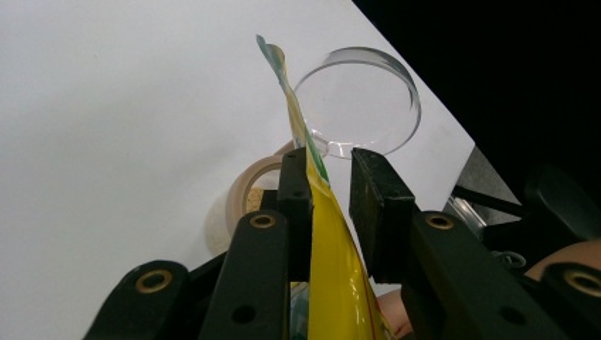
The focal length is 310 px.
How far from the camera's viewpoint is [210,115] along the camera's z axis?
1.001 ft

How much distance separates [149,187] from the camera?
26.0 centimetres

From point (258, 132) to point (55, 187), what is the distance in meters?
0.177

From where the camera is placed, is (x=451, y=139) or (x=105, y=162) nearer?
(x=105, y=162)

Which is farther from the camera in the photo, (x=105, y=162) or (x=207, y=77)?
(x=207, y=77)

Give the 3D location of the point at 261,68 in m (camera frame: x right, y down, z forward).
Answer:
(-0.044, -0.116, 0.350)

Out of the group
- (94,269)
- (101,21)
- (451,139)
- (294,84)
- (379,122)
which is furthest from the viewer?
(451,139)

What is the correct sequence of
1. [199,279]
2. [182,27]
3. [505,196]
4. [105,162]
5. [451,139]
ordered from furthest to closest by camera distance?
[505,196]
[451,139]
[182,27]
[105,162]
[199,279]

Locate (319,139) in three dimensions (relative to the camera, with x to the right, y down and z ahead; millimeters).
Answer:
(13, -21, 215)

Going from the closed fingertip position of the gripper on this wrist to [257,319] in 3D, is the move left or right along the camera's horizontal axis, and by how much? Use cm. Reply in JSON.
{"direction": "left", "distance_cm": 1.7}

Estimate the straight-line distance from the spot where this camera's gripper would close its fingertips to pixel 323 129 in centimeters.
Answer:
10.4

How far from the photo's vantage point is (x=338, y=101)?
0.194 meters

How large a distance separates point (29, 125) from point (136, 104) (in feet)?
0.256

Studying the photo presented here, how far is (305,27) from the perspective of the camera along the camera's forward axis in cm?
40.0

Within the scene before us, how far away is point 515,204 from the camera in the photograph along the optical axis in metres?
1.266

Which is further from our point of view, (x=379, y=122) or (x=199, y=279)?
(x=379, y=122)

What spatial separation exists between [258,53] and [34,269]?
0.284m

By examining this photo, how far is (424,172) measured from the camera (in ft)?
1.369

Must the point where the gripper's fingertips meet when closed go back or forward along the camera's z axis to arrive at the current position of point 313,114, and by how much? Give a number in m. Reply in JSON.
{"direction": "forward", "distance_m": 0.090}

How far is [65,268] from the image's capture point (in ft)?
0.717

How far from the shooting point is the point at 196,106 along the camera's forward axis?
30.1 cm

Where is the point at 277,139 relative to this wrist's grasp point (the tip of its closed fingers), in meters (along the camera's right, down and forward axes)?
(-0.035, -0.035, 0.219)

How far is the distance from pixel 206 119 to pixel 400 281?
0.261 metres

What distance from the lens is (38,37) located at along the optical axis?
257 millimetres

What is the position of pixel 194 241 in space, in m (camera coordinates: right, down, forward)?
(-0.091, 0.061, 0.263)

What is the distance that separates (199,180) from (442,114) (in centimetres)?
38.0

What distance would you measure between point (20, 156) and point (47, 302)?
0.108 meters
